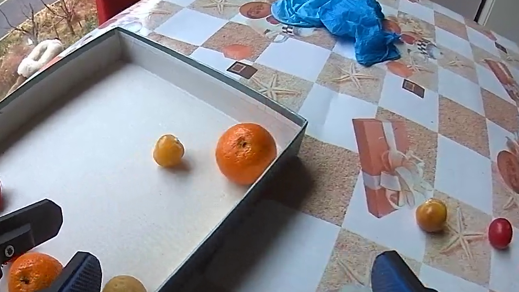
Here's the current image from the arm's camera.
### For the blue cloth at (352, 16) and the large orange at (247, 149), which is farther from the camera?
blue cloth

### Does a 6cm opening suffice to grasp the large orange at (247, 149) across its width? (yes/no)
yes

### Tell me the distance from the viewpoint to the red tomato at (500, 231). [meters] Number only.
0.176

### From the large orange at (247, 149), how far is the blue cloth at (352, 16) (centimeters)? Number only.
23.7

